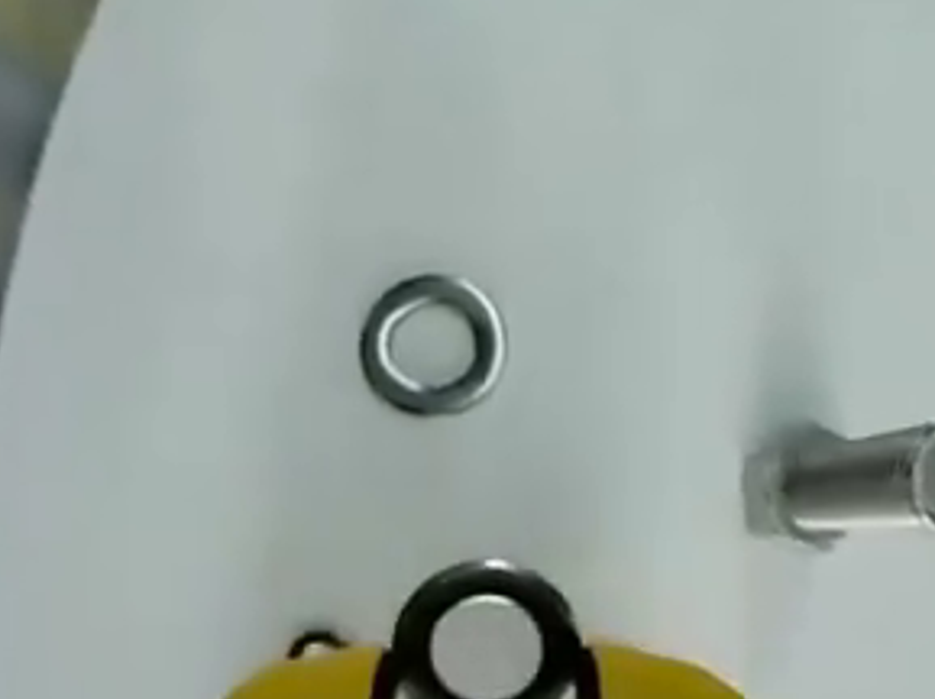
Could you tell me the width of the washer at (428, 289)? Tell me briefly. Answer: My estimate is 35 millimetres.
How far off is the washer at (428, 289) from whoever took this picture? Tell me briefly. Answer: Somewhere near 170 millimetres.
